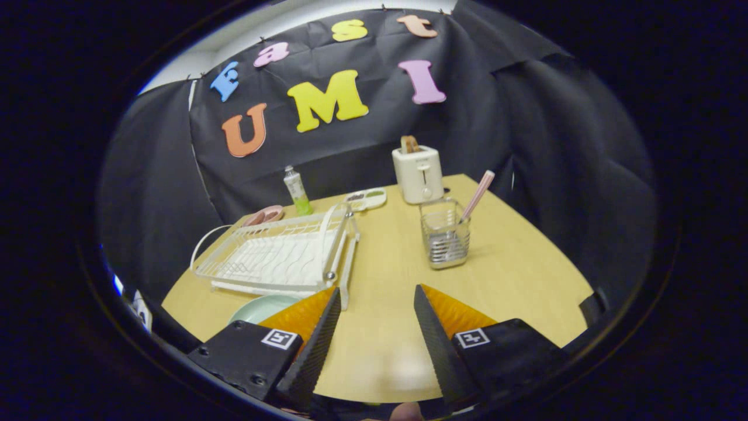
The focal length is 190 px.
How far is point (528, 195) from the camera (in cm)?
71.3
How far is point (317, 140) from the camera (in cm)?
77.2
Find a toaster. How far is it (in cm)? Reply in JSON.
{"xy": [418, 173], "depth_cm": 52.0}
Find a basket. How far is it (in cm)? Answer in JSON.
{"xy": [445, 240], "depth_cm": 28.1}
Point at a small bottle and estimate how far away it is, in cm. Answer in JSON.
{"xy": [297, 190], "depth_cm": 62.1}
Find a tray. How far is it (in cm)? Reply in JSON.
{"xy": [366, 199], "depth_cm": 68.1}
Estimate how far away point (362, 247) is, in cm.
42.1
